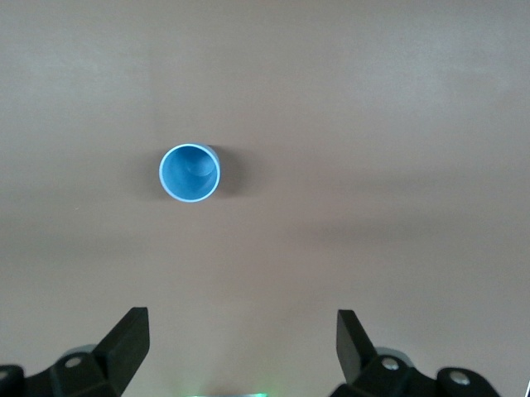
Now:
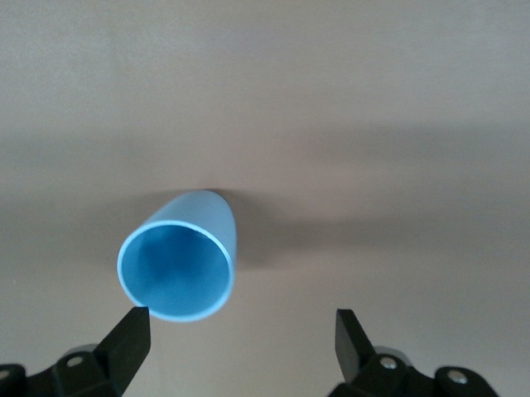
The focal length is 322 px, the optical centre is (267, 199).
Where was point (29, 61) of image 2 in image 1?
[105, 71]
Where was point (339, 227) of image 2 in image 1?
[280, 167]
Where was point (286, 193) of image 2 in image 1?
[249, 147]
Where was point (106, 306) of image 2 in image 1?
[137, 223]
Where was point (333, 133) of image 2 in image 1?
[274, 111]
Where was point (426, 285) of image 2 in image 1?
[336, 205]
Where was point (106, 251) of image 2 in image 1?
[140, 185]
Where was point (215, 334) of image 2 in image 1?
[207, 242]
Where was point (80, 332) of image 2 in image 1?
[119, 243]
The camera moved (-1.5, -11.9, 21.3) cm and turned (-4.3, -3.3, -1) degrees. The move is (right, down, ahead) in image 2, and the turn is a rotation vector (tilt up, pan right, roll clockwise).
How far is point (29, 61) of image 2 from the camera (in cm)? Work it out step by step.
Same point in image 1: (105, 71)
Lens distortion: small
With the camera's turn undone = (105, 71) rotated by (4.3, 3.3, 1) degrees = (125, 43)
Shift in x = 125 - 29 = 96 px
Pixels from centre = 125 - 267 = -142 px
Depth = (focal length * move right - pixels from centre * move ahead) / shift = (322 * (-1.5) - (-142) * 21.3) / 96 = (-483 - (-3024.6)) / 96 = 2541.6 / 96 = 26.5 cm
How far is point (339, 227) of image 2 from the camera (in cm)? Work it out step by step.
Same point in image 1: (280, 167)
Lens distortion: small
With the camera's turn undone = (280, 167) rotated by (4.3, 3.3, 1) degrees = (300, 143)
Shift in y = 143 - 227 = -84 px
Pixels from centre = 143 - 199 = -56 px
Depth = (focal length * move down - pixels from centre * move ahead) / shift = (322 * (-11.9) - (-56) * 21.3) / (-84) = (-3831.8 - (-1192.8)) / (-84) = -2639 / (-84) = 31.4 cm
